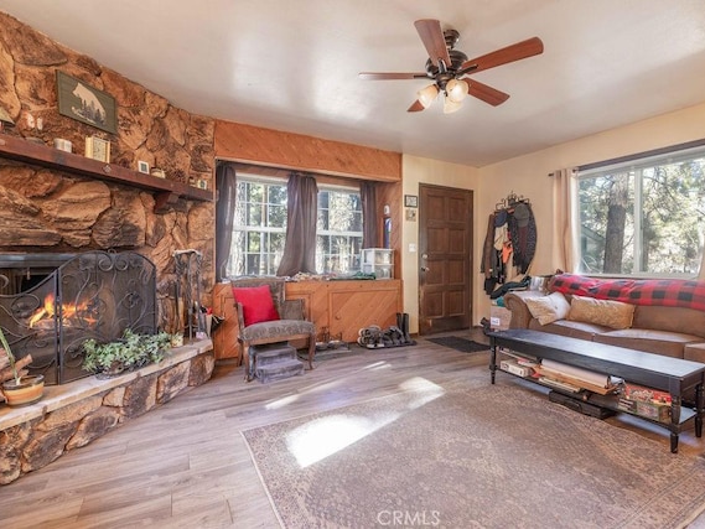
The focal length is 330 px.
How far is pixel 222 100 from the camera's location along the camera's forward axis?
317cm

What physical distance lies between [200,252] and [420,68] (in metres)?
2.64

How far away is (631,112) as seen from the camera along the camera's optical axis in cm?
333

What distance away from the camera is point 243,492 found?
5.30 ft

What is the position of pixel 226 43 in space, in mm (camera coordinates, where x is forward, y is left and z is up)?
(2327, 876, 1532)

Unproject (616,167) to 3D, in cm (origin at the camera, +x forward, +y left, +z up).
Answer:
(381, -305, 112)

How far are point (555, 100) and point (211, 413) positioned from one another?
3.99m

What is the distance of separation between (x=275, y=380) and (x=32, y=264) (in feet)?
6.37

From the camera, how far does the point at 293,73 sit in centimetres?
269

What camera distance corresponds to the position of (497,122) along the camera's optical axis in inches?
142

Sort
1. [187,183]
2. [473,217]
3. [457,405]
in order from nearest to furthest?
1. [457,405]
2. [187,183]
3. [473,217]

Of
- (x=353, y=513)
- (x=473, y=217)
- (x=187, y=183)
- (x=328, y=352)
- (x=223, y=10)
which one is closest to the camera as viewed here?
(x=353, y=513)

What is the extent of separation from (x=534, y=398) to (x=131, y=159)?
384 centimetres

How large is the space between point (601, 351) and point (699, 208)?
218cm

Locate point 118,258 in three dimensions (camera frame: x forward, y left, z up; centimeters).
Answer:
(263, 183, 5)

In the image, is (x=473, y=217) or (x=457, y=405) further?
(x=473, y=217)

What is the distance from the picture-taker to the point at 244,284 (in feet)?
11.9

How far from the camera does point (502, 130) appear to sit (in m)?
3.85

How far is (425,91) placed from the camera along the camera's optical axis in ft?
7.31

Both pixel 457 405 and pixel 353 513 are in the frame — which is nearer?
pixel 353 513

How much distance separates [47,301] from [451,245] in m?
4.70

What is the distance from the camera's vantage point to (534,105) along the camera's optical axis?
321 cm

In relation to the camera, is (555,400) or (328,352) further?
(328,352)
